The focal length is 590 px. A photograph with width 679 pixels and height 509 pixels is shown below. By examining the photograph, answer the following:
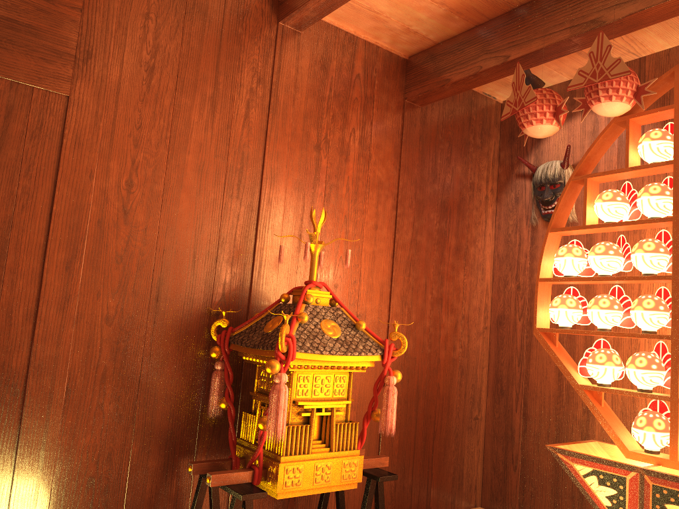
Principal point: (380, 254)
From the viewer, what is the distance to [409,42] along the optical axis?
122 inches

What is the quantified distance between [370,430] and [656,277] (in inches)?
61.2

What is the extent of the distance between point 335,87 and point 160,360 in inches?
60.7

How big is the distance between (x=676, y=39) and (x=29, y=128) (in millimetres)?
2861

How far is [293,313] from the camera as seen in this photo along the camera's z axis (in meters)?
2.27

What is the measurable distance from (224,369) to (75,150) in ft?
3.30

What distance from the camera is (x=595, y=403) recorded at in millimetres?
2341

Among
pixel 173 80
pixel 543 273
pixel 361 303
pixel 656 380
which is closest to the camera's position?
pixel 656 380

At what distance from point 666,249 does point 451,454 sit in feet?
5.67

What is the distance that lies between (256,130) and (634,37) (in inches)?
74.3

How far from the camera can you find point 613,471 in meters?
2.10

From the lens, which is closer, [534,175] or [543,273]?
[543,273]

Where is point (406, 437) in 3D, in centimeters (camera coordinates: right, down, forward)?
(14, 97, 312)

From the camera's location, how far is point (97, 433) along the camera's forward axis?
7.10 feet

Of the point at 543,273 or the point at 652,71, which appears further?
the point at 652,71

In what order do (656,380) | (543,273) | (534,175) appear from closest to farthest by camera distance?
(656,380)
(543,273)
(534,175)

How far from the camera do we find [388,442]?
303 cm

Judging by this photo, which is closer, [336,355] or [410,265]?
[336,355]

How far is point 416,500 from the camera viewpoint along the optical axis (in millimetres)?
3142

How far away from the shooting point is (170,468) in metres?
2.33

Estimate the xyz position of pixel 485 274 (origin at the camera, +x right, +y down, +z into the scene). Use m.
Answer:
(0.64, 0.12, 3.58)

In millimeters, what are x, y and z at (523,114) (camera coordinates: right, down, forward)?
(595, -581, 2438)

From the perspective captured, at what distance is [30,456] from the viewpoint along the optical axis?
2.02 metres
